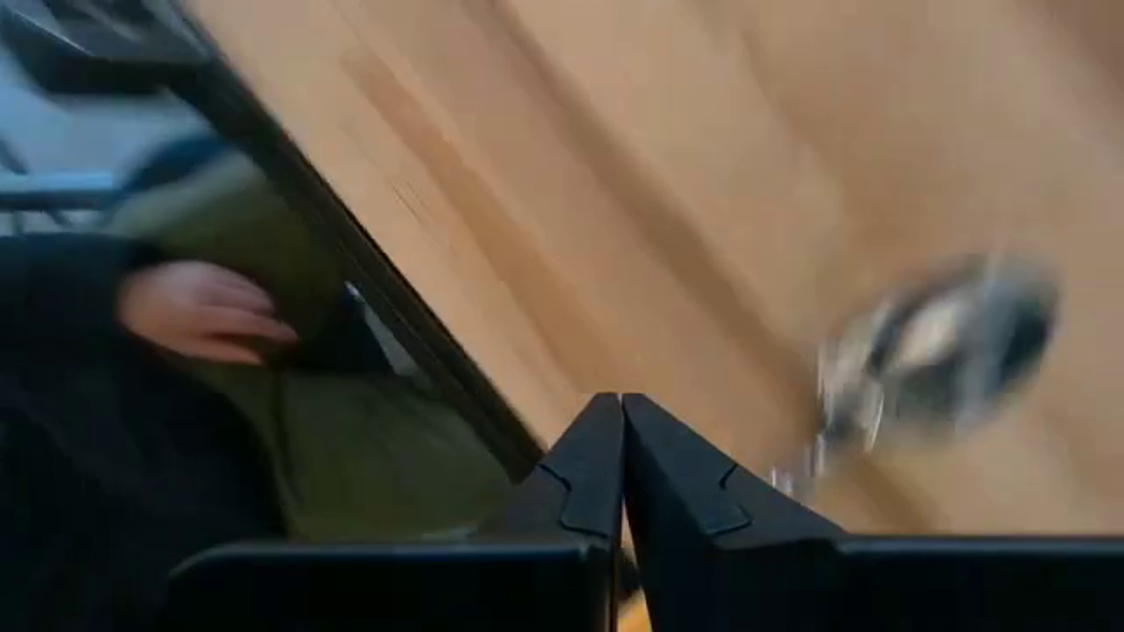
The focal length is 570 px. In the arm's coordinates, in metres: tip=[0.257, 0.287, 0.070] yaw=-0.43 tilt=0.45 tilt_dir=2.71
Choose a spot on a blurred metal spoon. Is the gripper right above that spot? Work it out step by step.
Blurred metal spoon: pixel (942, 351)
Going straight down, the gripper lands at: (722, 289)
Offset right in the picture ~ 0.064 m
Offset up in the picture ~ -0.012 m
Picture right, in the arm's axes = (cos(yaw), sin(yaw)) = (cos(-0.43), sin(-0.43)) = (0.909, -0.417)
Picture up, in the arm's axes = (-sin(yaw), cos(yaw)) = (0.417, 0.909)
Move = offset right * picture right + offset up * picture up = 0.064 * (0.909, -0.417) + (-0.012) * (0.417, 0.909) = (0.053, -0.038) m
Goal = tip + move = (0.257, 0.287) + (0.053, -0.038) = (0.310, 0.249) m
Distance to move = sqrt(0.053**2 + (-0.038)**2) = 0.065 m
Lined up (within 0.02 m)? 0.065 >= 0.02, so no
